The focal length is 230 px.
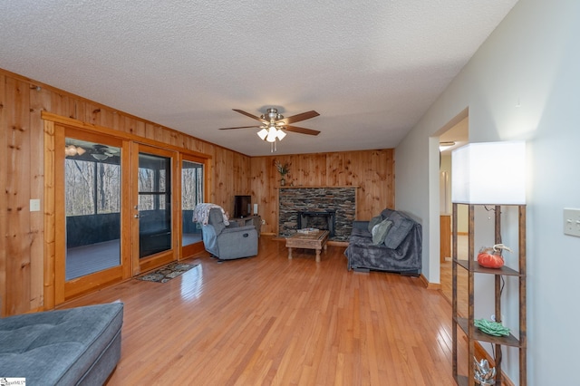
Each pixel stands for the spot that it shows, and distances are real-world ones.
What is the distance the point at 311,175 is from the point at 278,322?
4.79m

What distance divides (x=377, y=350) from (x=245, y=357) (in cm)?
106

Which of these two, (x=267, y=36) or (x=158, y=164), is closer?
(x=267, y=36)

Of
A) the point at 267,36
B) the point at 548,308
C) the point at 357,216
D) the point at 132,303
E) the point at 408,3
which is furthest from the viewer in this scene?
the point at 357,216

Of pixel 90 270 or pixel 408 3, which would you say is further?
pixel 90 270

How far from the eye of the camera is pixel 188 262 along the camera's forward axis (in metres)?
4.35

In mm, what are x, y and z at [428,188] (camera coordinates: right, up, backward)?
(1841, 66, -3105)

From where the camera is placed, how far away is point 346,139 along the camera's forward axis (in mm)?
4938

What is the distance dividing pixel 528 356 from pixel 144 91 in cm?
385

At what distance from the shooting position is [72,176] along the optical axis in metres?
2.85

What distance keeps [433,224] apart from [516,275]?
6.15ft

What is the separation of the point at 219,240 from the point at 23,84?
311cm

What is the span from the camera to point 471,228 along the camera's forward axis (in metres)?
1.37

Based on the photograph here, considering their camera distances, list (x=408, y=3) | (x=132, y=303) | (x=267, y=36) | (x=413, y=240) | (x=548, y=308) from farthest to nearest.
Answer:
1. (x=413, y=240)
2. (x=132, y=303)
3. (x=267, y=36)
4. (x=408, y=3)
5. (x=548, y=308)

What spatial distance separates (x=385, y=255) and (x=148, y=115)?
418 centimetres

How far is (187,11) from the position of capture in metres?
1.45

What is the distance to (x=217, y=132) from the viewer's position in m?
4.38

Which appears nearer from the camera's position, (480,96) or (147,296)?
(480,96)

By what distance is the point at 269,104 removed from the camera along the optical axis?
295 centimetres

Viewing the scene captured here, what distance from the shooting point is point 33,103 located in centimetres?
246

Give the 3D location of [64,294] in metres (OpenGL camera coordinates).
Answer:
(-2.62, -1.19, -2.71)

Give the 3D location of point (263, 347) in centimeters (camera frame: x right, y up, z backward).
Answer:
(-22, -127, -192)

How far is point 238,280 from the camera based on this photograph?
11.2 feet
